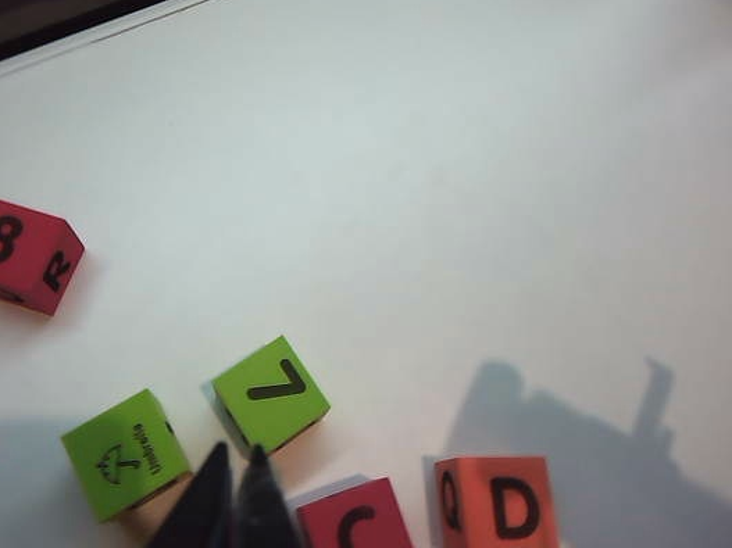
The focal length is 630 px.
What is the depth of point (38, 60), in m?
0.503
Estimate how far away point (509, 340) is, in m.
0.433
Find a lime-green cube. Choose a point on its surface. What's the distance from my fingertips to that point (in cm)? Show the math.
Where the fingertips would meet: pixel (237, 469), depth ≈ 9.5 cm
Lime-green cube: pixel (125, 454), depth ≈ 34.3 cm
Forward = object depth - fingertip depth = 34.3 - 9.5 = 24.8 cm
Right of the fingertips ≈ -8.5 cm
Down from the fingertips ≈ 9.1 cm
Distance = √(forward² + right² + down²) = √(24.8² + (-8.5)² + 9.1²) = 27.8 cm
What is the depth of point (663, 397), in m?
0.423
